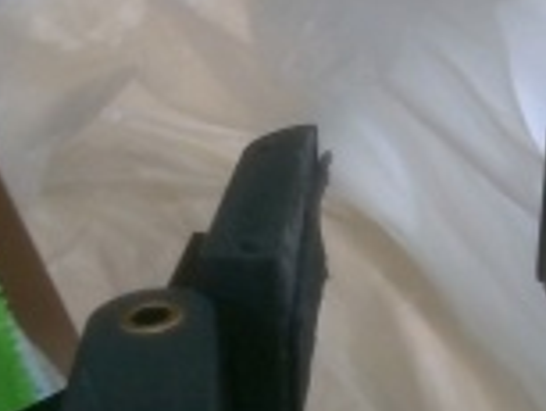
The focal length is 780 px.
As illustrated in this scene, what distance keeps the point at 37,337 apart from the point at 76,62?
9.1 cm

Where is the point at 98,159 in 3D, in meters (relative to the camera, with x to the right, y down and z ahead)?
(-0.076, -0.021, 0.354)

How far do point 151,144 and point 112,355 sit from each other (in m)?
0.297

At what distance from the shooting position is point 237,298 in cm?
7.5

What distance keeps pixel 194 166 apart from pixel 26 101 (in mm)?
95

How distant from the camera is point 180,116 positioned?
1.196ft

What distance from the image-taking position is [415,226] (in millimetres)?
300

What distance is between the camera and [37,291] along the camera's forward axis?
241mm

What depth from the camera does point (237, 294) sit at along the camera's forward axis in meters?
0.075

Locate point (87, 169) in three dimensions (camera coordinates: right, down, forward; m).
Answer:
(-0.080, -0.017, 0.352)

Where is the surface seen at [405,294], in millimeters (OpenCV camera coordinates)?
(53, 35, 307)

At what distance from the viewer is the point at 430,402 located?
28.4 cm

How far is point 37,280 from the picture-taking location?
240mm

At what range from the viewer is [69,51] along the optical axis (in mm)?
266

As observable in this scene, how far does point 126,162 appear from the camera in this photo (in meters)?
0.352

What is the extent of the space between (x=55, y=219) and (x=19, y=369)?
0.230m

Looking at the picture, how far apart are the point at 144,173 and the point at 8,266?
0.436 feet
